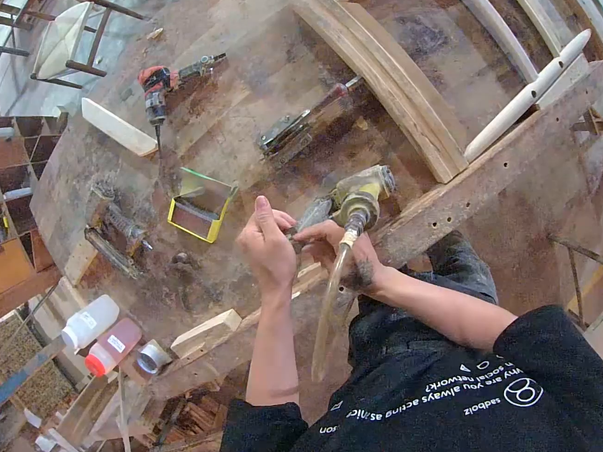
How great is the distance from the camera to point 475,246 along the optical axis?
137.0 cm

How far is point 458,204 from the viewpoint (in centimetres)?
46.9

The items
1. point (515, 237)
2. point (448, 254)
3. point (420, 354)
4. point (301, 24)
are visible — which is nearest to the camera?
point (420, 354)

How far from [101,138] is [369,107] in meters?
0.68

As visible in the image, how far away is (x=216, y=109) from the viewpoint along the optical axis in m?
0.55

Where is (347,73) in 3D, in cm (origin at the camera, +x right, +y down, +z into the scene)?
(8.8, -30.8, 50.7)

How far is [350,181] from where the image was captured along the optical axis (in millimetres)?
506

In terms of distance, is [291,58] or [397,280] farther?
[291,58]

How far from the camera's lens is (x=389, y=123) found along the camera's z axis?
52.1 cm

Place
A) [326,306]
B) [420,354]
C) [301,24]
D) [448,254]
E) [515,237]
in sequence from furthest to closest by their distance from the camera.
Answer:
[515,237]
[448,254]
[301,24]
[420,354]
[326,306]

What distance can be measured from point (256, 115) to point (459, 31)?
500 mm

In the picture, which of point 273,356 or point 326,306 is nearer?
point 326,306

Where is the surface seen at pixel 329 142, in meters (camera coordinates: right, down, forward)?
(0.053, -0.165, 0.540)

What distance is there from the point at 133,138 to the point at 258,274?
470 millimetres

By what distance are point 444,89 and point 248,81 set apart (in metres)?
0.41

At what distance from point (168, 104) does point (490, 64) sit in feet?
2.44

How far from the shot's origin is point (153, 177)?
1.970ft

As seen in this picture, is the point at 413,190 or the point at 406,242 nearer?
the point at 406,242

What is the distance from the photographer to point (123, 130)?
1.845 feet

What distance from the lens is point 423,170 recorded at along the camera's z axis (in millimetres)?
541

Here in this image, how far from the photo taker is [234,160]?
1.855ft

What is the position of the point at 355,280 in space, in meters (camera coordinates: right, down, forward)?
(0.073, 0.073, 0.371)

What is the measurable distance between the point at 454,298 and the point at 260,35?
0.61m
